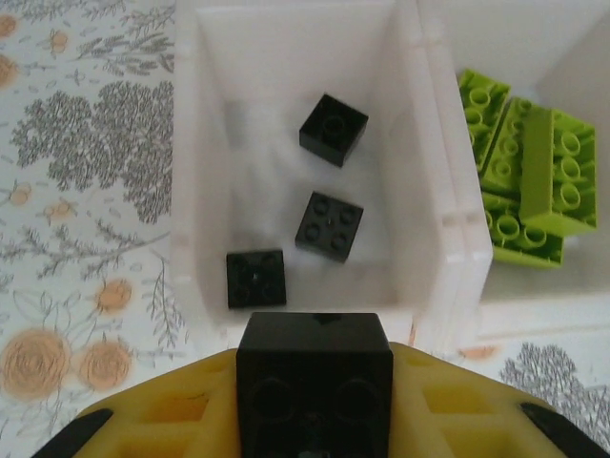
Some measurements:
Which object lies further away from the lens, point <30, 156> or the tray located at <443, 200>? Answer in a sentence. I think point <30, 156>.
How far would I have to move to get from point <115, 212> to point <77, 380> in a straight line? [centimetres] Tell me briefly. Best guess: 10.0 cm.
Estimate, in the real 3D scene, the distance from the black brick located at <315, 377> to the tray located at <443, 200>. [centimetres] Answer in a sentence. That's roughly 10.9 cm.
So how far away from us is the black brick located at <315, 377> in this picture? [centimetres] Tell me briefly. Approximately 7.4 cm.
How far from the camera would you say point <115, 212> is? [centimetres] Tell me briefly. Somewhere near 23.5 cm.
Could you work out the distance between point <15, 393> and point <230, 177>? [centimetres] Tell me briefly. Around 17.2 cm, point to point.
